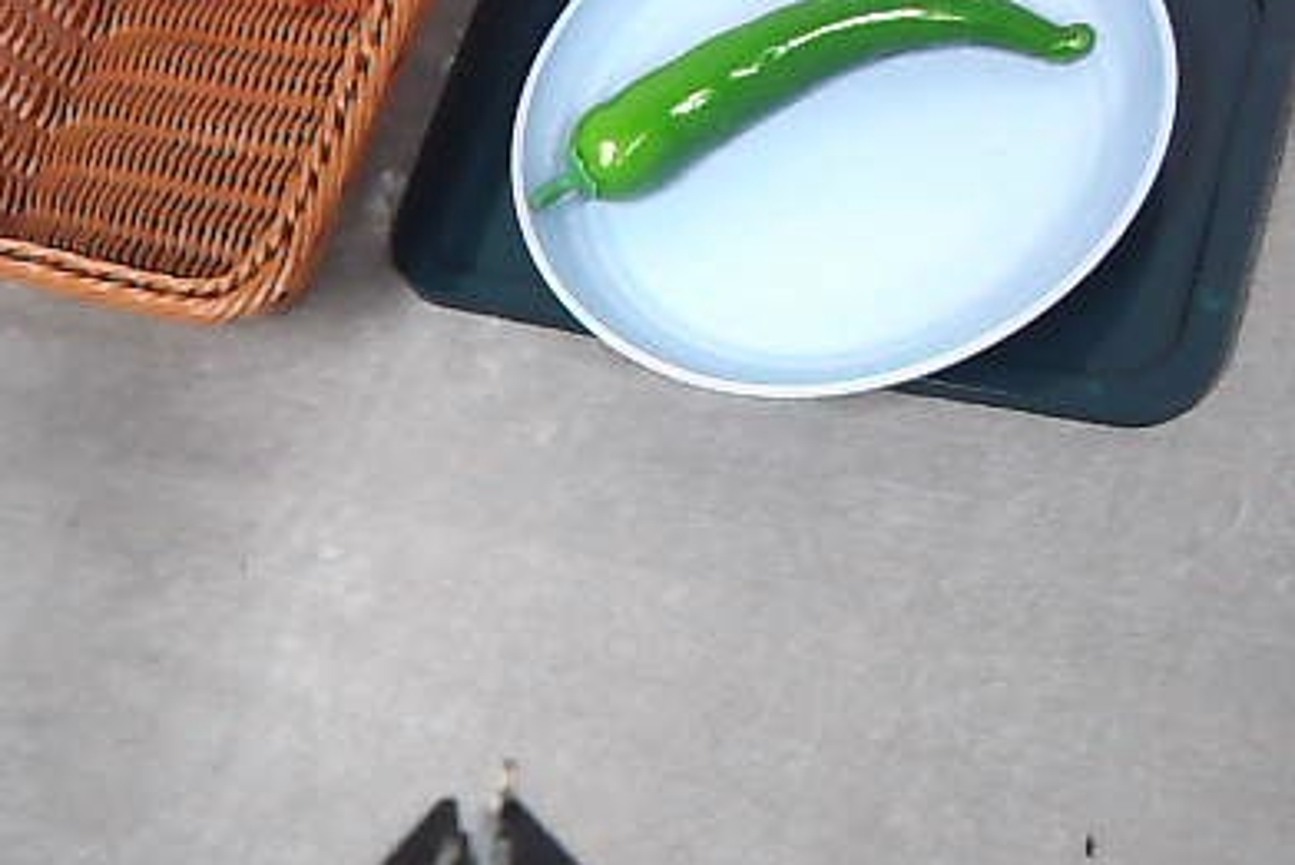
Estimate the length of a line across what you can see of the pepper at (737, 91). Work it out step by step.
True size ≈ 14.2 cm
Edges: (566, 145), (1019, 5)
Size in the image = √((1019 - 566)² + (145 - 5)²) = 474 px
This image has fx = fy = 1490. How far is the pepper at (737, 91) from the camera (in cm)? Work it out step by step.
Depth = focal length × true size / size in the image = 1490 × 14.2 / 474 = 44.6 cm
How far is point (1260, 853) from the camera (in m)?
0.378
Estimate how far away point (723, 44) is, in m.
0.469
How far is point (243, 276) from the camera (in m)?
0.463
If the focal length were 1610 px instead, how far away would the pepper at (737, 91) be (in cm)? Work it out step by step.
Depth = focal length × true size / size in the image = 1610 × 14.2 / 474 = 48.2 cm
